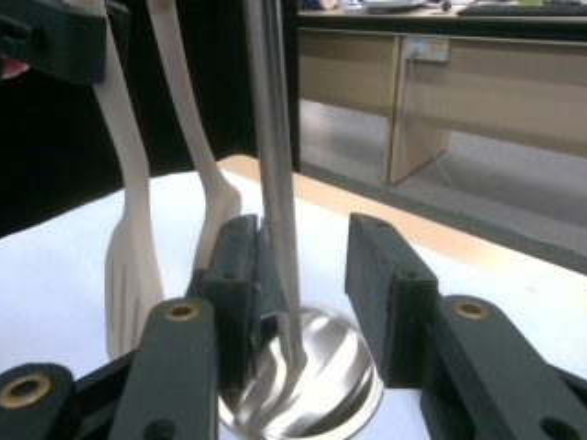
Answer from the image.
Between the spot at pixel (x=582, y=81) and the pole at pixel (x=274, y=156), the distance is 1.42 m.
The distance of the spot at pixel (x=443, y=99) from the spot at pixel (x=323, y=382) is about 1.52 m.
The camera sees the spot at pixel (x=443, y=99) at a depth of 1.60 m.
Measured from the camera, the spot at pixel (x=323, y=382) sits behind the pole at pixel (x=274, y=156) by 0.09 m.
Of the spot at pixel (x=167, y=268) and the spot at pixel (x=485, y=158), the lower depth value goes to the spot at pixel (x=167, y=268).
Seen from the camera, the spot at pixel (x=367, y=226) lies at a depth of 0.10 m.
Straight-line distance, the spot at pixel (x=485, y=158) to the spot at pixel (x=367, y=226): 2.23 m.
